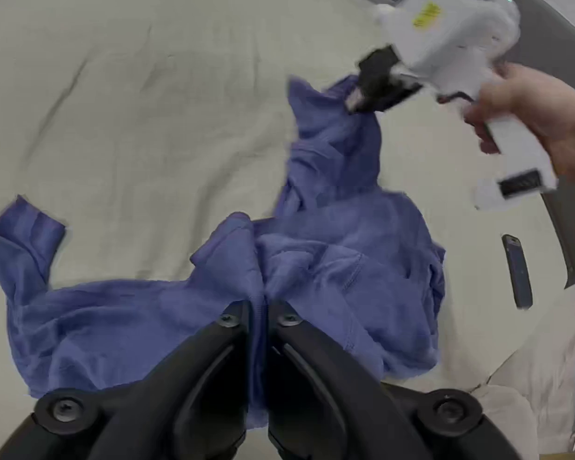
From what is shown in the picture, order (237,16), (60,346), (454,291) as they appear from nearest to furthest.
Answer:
(60,346) < (454,291) < (237,16)

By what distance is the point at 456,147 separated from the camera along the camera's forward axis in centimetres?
48.5

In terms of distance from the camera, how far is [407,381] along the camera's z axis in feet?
0.81

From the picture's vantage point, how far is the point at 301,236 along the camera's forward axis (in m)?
0.26

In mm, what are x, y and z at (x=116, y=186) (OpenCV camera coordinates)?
(-171, -39, 226)

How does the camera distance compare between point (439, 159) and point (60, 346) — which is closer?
point (60, 346)

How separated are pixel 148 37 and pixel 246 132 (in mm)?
282

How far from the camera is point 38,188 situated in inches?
7.49

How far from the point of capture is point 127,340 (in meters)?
0.17

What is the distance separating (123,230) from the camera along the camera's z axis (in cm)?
21.5

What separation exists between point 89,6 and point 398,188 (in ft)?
2.44

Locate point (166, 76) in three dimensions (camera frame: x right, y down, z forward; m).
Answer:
(-0.170, -0.216, 0.304)

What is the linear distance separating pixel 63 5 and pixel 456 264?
95.8 cm

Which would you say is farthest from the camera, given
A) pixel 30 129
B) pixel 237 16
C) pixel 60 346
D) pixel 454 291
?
pixel 237 16

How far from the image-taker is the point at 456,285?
1.075 feet

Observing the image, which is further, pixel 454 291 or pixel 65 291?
pixel 454 291

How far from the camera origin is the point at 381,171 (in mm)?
362

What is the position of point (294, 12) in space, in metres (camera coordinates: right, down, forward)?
(0.037, -0.570, 0.542)

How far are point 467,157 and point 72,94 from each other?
0.73 m

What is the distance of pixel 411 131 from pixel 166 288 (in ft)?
1.54

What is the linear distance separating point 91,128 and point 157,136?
0.285 ft

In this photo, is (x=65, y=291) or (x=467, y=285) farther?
(x=467, y=285)

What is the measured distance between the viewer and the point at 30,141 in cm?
19.9
